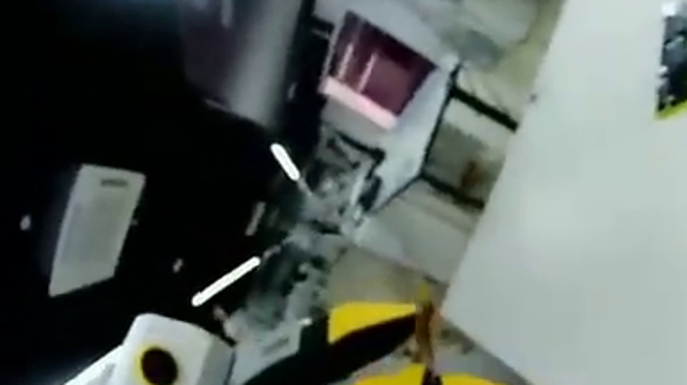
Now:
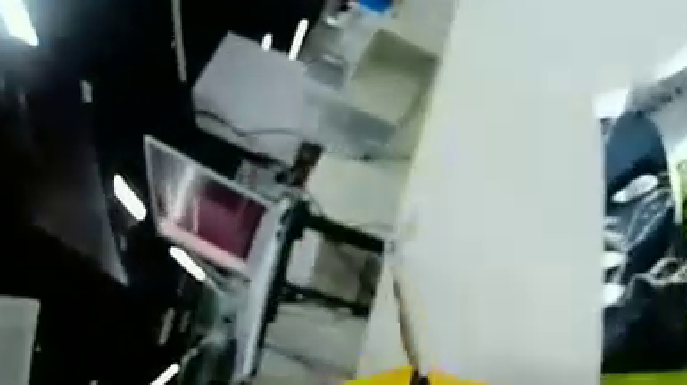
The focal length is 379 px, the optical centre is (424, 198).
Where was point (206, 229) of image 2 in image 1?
[372, 86]
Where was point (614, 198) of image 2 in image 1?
[666, 47]
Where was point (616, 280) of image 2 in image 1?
[664, 78]
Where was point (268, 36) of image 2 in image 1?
out of view
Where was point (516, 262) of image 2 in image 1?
[618, 83]
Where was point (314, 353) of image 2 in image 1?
[414, 234]
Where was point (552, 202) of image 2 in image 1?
[638, 54]
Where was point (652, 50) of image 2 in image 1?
out of view
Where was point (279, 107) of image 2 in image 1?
[396, 19]
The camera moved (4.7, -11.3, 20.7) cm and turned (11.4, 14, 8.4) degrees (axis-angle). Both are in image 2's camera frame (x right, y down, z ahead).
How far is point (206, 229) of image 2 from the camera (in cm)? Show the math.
In image 1: (372, 86)
Lens distortion: too large to triangulate
Depth ≈ 60.0 cm
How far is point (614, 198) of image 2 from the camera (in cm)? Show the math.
In image 1: (666, 47)
Lens distortion: too large to triangulate
Depth ≈ 17.1 cm
